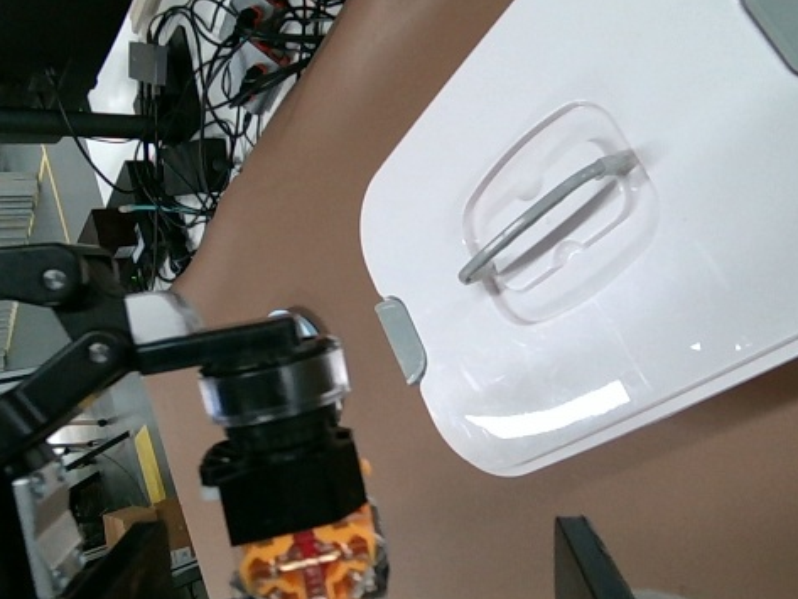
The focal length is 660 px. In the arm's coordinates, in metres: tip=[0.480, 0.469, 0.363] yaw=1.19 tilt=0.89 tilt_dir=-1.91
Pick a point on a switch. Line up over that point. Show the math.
Switch: pixel (294, 500)
Going straight down, the gripper lands at: (362, 530)
Offset right in the image ≈ -0.005 m
Offset up in the image ≈ 0.012 m
Image right, in the arm's axes = (cos(yaw), sin(yaw)) = (cos(1.19), sin(1.19)) = (0.372, 0.928)
Image up, in the arm's axes = (-sin(yaw), cos(yaw)) = (-0.928, 0.372)
Move = offset right × image right + offset up × image up = -0.005 × (0.372, 0.928) + 0.012 × (-0.928, 0.372) = (-0.013, 0.000) m
Goal = tip + move = (0.480, 0.469) + (-0.013, 0.000) = (0.467, 0.469) m
Distance to move = √((-0.013)² + 0.000²) = 0.013 m
Lined up already (within 0.02 m)? 0.013 < 0.02, so yes
